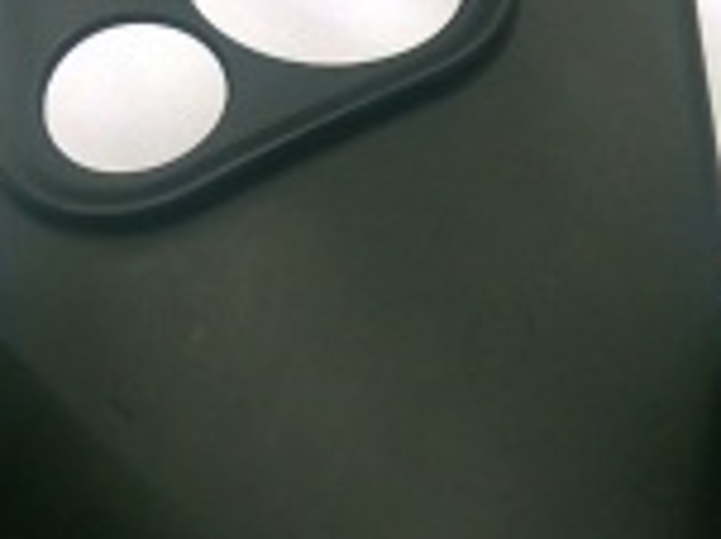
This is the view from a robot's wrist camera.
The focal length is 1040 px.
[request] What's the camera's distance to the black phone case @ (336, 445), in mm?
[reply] Around 99 mm
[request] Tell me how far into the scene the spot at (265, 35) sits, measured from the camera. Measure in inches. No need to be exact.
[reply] Around 8 in
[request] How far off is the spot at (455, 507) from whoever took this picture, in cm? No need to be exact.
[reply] Around 10 cm
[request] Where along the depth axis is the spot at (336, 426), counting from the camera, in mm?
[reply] Around 100 mm
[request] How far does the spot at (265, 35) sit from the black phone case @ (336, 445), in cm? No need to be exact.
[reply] Around 12 cm
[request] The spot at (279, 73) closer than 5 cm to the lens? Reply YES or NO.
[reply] NO
